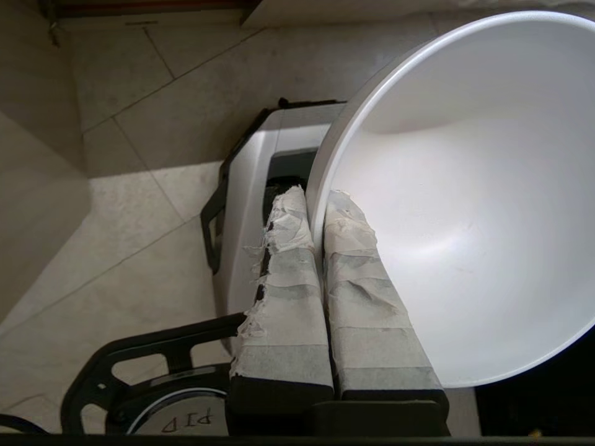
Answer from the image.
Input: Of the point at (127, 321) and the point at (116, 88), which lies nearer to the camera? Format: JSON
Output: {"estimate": "point at (116, 88)"}
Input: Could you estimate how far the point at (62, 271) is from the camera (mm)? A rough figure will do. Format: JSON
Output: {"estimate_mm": 1041}
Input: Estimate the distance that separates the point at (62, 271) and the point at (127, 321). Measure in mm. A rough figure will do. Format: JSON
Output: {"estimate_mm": 223}
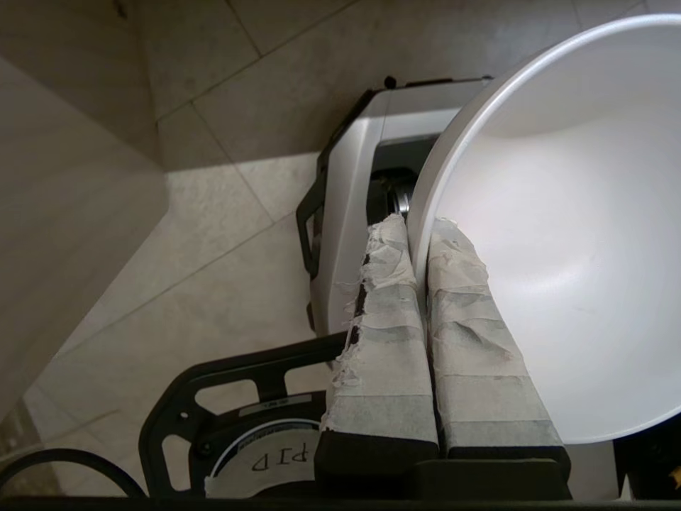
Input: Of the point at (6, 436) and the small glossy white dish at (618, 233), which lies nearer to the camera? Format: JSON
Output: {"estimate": "small glossy white dish at (618, 233)"}
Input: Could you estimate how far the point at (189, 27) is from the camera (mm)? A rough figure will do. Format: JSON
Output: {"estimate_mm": 982}
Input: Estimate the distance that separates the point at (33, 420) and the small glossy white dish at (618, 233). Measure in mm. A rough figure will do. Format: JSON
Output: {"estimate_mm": 1463}
